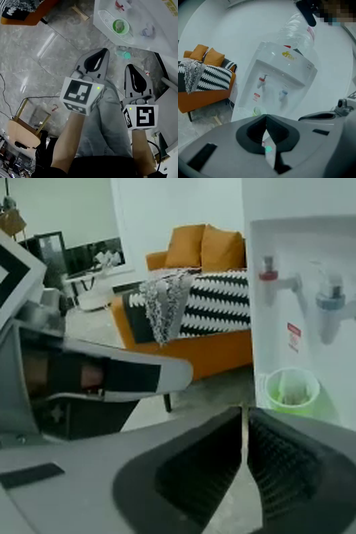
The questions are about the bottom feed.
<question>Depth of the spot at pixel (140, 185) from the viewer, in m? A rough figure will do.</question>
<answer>Approximately 2.12 m.</answer>
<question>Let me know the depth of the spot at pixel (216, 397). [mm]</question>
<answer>I'd estimate 955 mm.</answer>
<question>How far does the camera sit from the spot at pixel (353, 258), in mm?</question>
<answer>119 mm.</answer>
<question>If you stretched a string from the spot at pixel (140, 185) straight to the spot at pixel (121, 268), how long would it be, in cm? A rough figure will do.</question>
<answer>Roughly 114 cm in a straight line.</answer>
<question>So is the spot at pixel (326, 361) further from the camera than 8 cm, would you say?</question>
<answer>yes</answer>
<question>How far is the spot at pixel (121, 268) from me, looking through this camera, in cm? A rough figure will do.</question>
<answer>I'd estimate 279 cm.</answer>
